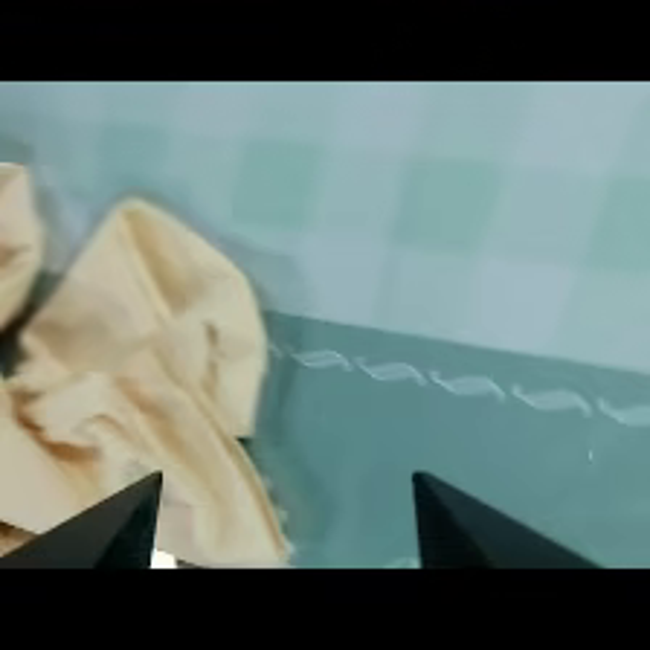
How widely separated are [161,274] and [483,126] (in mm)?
166

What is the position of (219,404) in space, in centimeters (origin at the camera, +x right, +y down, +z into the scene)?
(-3.2, 2.2, 33.9)

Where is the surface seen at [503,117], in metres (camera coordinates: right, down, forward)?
(0.091, -0.100, 0.273)

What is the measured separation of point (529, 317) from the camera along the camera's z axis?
0.936 feet

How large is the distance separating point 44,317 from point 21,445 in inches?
2.82

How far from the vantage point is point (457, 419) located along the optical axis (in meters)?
0.306

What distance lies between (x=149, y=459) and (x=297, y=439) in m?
0.078

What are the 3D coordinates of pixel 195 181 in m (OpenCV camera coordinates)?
(-0.043, -0.089, 0.328)

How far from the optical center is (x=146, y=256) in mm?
337

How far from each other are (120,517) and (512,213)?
0.206 meters

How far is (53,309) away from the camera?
36.8cm

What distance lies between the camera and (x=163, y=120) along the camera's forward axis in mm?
327

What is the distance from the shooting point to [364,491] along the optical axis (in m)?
0.331

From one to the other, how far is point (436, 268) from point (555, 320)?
5.5 cm

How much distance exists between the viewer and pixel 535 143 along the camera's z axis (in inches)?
10.65

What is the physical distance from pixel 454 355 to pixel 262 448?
11.0 cm

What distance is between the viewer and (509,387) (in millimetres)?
295

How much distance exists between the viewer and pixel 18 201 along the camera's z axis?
361 millimetres
